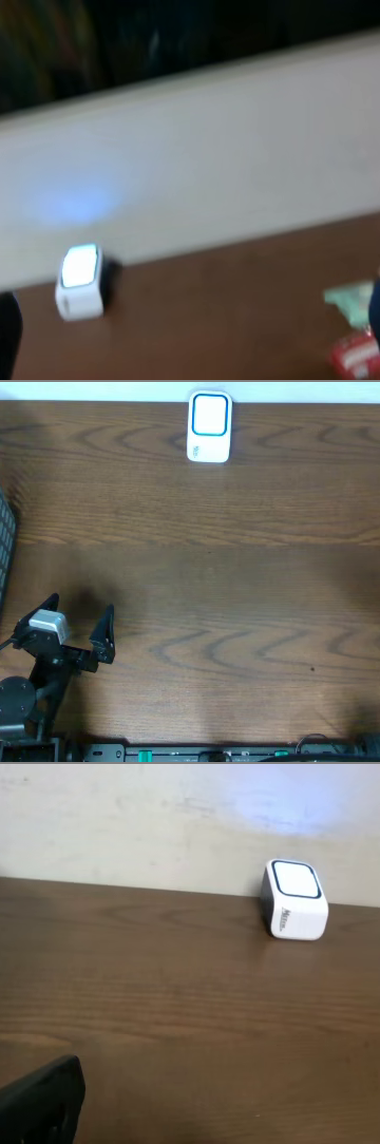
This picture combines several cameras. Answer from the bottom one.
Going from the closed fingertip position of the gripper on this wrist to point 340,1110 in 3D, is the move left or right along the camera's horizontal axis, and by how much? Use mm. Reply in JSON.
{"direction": "right", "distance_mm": 112}

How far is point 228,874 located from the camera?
604mm

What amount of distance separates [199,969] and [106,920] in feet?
0.530

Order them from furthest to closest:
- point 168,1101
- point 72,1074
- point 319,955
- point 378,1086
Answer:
1. point 319,955
2. point 378,1086
3. point 168,1101
4. point 72,1074

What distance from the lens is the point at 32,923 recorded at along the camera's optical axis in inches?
18.70

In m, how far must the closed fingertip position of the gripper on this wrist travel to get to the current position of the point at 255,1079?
0.219

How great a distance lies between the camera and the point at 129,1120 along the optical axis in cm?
25.9

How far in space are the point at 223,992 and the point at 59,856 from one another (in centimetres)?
35.4

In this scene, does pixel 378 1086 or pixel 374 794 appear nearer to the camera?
pixel 378 1086

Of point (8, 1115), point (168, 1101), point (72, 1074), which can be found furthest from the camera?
point (168, 1101)

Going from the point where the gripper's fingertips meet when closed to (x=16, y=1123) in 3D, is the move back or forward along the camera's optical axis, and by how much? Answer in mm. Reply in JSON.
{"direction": "back", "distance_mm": 17}

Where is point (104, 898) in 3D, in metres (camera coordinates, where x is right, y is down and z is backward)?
(-0.130, -0.086, -0.558)

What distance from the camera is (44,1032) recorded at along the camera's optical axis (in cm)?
32.4

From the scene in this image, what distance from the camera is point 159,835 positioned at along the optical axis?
56.0 centimetres

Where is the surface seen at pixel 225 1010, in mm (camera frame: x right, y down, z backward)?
(39, 61, -367)

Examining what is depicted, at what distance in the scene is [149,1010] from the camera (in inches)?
14.11

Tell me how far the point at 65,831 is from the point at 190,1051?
1.324 feet

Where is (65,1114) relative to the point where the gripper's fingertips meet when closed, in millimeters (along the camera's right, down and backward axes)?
(-46, 7, 1)

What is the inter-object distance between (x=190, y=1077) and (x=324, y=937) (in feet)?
1.150

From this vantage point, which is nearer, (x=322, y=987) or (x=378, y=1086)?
(x=378, y=1086)

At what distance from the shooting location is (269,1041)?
1.096 ft

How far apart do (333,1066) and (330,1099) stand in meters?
0.039

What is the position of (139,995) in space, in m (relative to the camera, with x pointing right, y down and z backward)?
(-0.051, 0.044, -0.376)

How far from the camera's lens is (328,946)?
1.666ft

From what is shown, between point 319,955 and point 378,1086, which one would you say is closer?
point 378,1086

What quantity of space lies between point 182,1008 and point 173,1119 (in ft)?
0.405

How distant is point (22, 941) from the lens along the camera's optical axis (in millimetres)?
441
